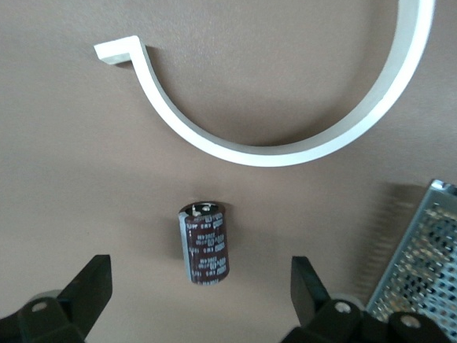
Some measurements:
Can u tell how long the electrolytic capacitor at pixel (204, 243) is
2.1 inches.
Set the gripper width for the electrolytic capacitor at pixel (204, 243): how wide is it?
1.1 inches.
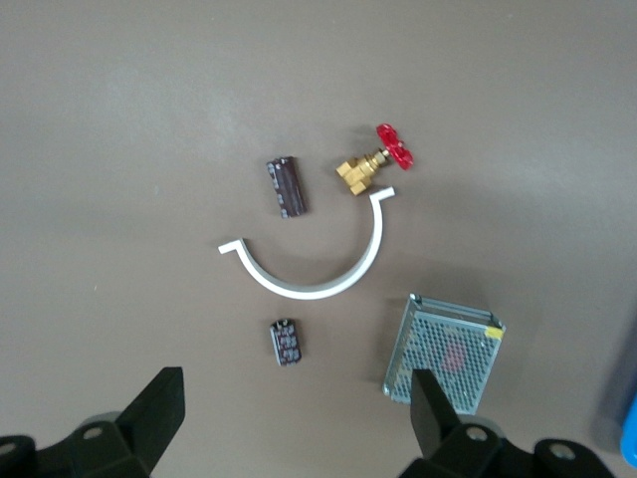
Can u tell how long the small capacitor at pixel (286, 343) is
2.1 inches.
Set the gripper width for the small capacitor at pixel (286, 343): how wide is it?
1.1 inches.
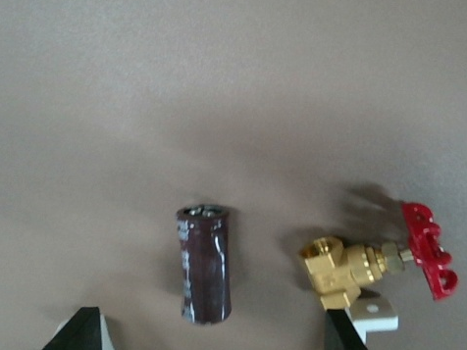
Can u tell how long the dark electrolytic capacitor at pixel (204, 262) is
2.6 inches.
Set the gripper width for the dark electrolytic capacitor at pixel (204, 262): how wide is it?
1.0 inches.
